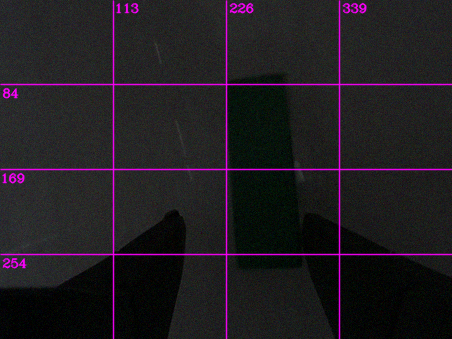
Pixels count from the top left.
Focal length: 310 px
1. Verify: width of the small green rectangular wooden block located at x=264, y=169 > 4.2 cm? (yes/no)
No
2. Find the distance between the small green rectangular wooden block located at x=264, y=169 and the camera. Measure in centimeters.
11.5 cm
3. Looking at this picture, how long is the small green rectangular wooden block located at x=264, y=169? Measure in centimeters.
7.3 cm
